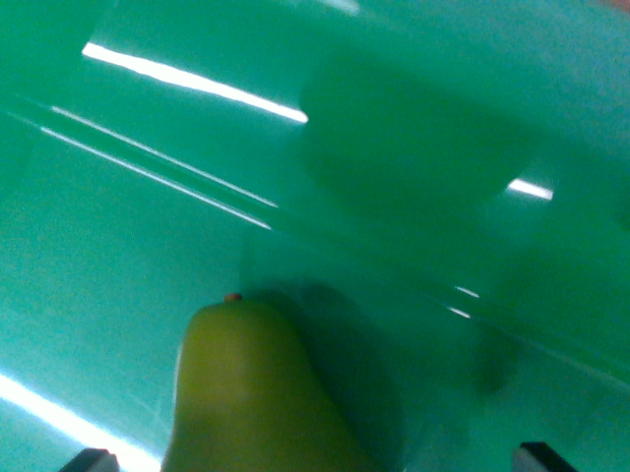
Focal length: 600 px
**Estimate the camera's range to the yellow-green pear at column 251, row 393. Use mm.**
about 144 mm

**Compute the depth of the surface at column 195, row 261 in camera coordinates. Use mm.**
about 182 mm

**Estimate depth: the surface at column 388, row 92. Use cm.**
about 17.9 cm

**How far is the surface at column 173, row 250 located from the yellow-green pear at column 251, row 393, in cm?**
about 5.8 cm

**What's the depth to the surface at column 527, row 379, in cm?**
about 17.8 cm

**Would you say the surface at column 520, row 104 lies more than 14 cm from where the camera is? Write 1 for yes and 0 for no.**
1

